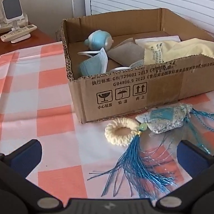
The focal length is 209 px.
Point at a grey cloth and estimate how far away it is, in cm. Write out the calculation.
Location: (126, 54)
Opposite edges: (113, 60), (141, 46)
Span in pixels = sqrt((141 - 113)^2 + (60 - 46)^2) = 31 px
Physical span: about 5.7 cm
Distance = focal length * physical span / span in pixels = 209 * 5.7 / 31 = 38.4 cm
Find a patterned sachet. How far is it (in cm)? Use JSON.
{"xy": [163, 120], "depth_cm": 24.9}
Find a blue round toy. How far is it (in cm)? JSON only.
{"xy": [98, 40], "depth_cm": 38.1}
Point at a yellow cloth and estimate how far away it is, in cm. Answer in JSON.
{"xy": [198, 51], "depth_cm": 26.9}
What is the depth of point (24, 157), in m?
0.106
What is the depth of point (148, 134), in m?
0.269
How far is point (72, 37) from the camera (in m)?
0.450
